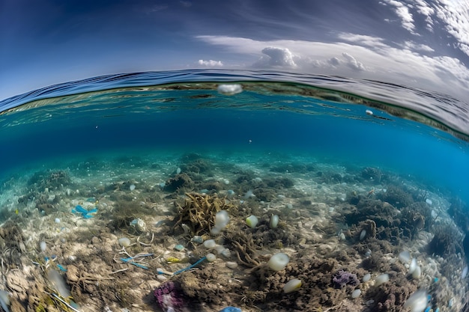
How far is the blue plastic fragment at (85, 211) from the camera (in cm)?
352.3
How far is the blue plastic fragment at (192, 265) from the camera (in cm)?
260.2
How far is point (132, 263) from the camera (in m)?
2.729
